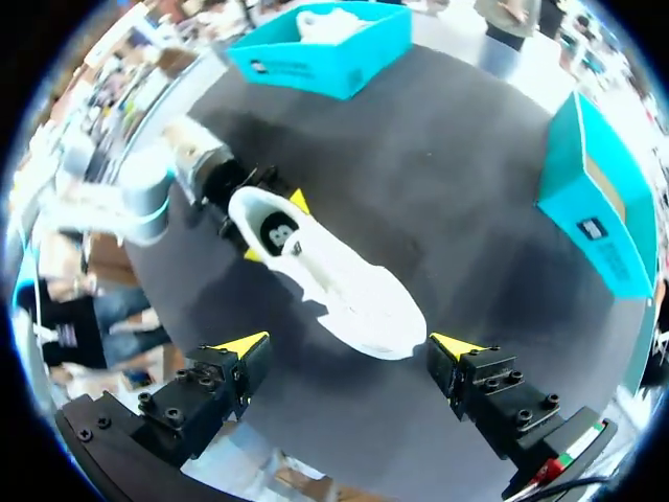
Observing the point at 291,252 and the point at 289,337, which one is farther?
the point at 289,337

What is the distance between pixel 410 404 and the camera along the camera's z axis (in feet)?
0.903

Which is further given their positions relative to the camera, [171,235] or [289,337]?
[171,235]

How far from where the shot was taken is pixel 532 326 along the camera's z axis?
0.838ft

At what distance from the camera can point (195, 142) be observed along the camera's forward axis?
0.266 meters

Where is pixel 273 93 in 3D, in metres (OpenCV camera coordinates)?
(-0.188, -0.403, 0.407)

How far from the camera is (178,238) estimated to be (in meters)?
0.392

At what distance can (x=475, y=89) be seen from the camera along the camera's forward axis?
32.5cm

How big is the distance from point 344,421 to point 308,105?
603mm

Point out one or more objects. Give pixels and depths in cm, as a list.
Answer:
- shoe [335,276]: 23.0 cm

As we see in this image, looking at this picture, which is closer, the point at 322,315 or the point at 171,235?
the point at 322,315

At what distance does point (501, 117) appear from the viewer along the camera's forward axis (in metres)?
0.307

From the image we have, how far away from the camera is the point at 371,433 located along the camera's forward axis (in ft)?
0.904

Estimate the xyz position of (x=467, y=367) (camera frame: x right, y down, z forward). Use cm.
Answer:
(4.6, 4.3, 6.9)

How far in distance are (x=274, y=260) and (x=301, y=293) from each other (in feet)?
0.319

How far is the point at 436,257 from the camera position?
0.300 m

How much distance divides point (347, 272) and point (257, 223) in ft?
0.466

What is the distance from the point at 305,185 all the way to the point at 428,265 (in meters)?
0.232
